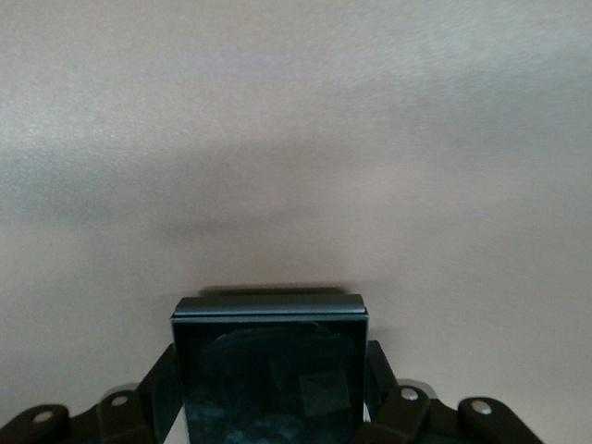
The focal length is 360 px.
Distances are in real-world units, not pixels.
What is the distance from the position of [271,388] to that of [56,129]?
0.12 metres

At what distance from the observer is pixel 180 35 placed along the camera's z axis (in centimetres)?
12.2

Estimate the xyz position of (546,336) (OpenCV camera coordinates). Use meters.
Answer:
(0.108, 0.049, 0.154)

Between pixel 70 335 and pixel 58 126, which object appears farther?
pixel 70 335

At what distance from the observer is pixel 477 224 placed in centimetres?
14.1

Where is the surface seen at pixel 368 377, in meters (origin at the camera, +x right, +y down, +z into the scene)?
(0.027, 0.060, 0.138)

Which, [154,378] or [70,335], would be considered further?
[70,335]

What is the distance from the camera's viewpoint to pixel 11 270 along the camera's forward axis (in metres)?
0.14

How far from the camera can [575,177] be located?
13.6 centimetres

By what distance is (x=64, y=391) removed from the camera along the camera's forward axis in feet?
0.52

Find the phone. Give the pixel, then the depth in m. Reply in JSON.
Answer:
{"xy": [270, 365], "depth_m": 0.132}

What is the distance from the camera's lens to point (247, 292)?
14.8 cm

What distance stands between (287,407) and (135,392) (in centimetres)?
5.5

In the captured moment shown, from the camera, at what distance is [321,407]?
5.37 inches

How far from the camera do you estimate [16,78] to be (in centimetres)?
12.5

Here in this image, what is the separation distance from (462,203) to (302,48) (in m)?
0.08

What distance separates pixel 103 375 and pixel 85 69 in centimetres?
12.6

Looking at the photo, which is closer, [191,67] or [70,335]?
[191,67]
